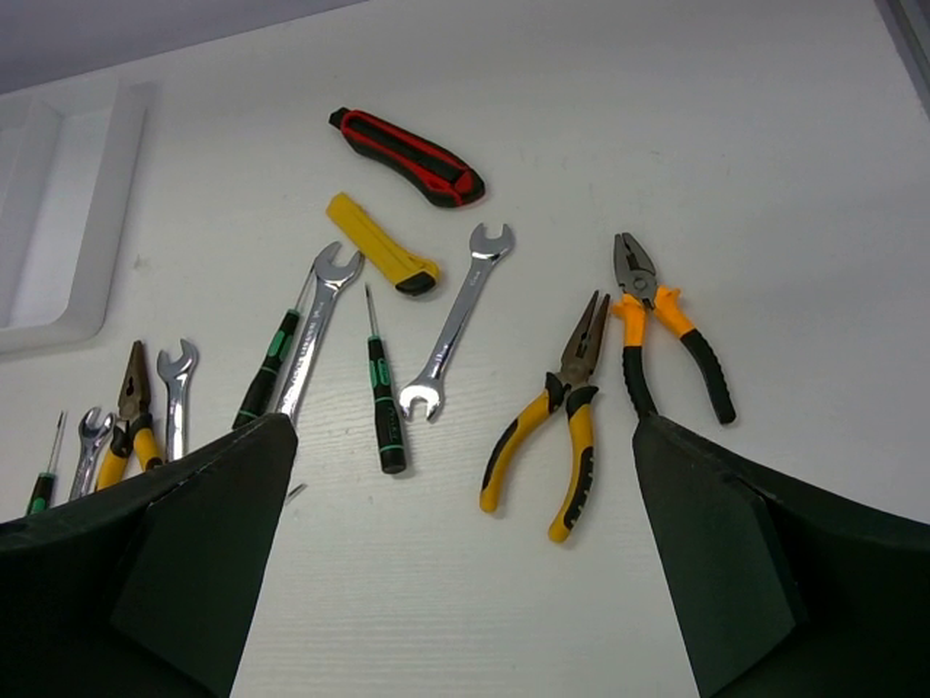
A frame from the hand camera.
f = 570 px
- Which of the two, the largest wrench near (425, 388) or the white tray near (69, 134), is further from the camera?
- The white tray
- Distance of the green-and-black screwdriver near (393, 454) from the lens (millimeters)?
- 363 mm
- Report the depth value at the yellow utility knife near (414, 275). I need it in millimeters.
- 407 mm
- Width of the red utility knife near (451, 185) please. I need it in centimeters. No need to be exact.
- 3 cm
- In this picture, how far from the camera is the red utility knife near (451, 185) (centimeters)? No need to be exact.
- 43 cm
